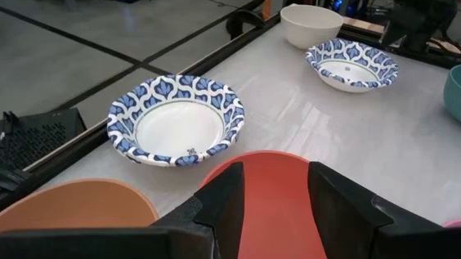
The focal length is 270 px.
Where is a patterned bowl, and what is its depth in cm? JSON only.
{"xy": [176, 119], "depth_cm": 40.3}
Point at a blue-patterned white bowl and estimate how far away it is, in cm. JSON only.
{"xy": [353, 66], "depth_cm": 60.4}
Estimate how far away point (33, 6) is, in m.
2.50
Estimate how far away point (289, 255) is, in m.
0.26
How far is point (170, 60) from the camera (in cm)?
196.6
